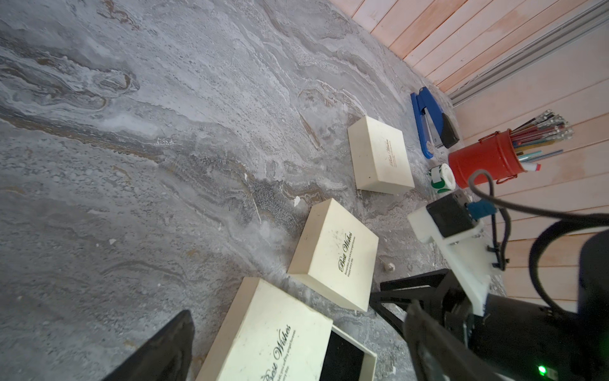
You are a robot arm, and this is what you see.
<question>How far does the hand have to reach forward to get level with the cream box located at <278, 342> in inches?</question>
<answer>approx. 1.2 inches</answer>
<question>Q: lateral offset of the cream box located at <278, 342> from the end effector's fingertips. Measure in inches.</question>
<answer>0.6 inches to the left</answer>
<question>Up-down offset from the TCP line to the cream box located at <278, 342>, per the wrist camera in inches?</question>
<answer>2.7 inches down</answer>
